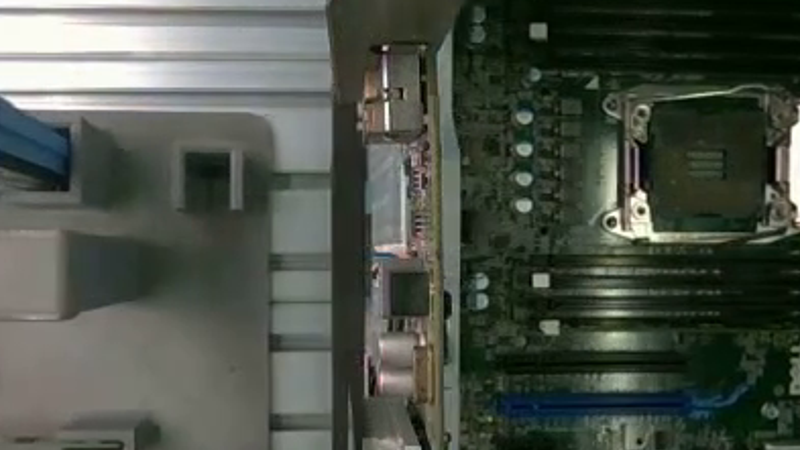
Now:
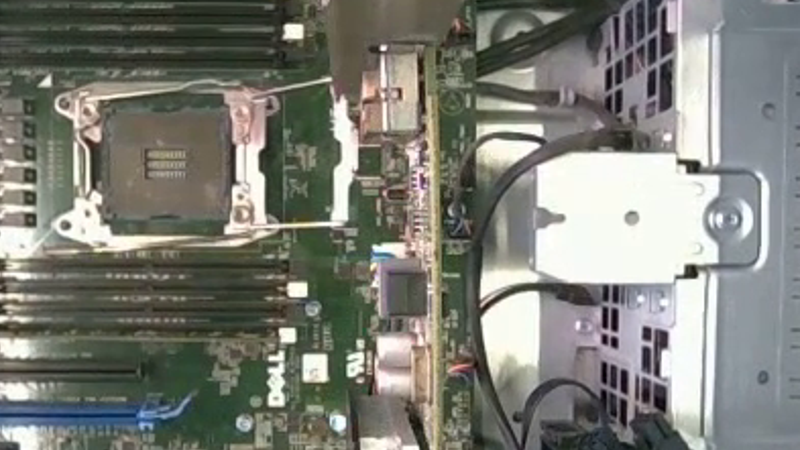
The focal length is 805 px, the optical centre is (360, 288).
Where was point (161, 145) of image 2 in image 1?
[702, 146]
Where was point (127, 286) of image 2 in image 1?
[665, 280]
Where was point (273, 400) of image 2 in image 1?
[794, 388]
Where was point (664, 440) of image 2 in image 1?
out of view
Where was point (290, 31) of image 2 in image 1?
out of view
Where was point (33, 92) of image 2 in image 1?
[581, 93]
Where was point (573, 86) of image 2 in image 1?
out of view
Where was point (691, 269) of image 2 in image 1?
out of view
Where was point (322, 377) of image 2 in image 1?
out of view
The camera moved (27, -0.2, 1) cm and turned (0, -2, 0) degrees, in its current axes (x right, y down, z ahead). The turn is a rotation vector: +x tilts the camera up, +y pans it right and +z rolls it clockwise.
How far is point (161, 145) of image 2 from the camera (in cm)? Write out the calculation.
Same point in image 1: (702, 146)
Lens distortion: small
Corrected for the turn = (702, 146) rotated by (0, 2, 0) degrees = (736, 144)
Parallax in x = 736 - 161 = 575 px
Pixels from centre = 736 - 360 = 376 px
Depth = (focal length * move right - pixels from centre * move ahead) / parallax = (805 * 27 - 376 * 1) / 575 = (21735 - 376) / 575 = 21359 / 575 = 37.1 cm
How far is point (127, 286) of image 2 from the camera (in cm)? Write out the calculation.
Same point in image 1: (665, 280)
Lens distortion: small
Corrected for the turn = (665, 280) rotated by (0, 2, 0) degrees = (698, 280)
Parallax in x = 698 - 127 = 571 px
Pixels from centre = 698 - 360 = 338 px
Depth = (focal length * move right - pixels from centre * move ahead) / parallax = (805 * 27 - 338 * 1) / 571 = (21735 - 338) / 571 = 21397 / 571 = 37.5 cm
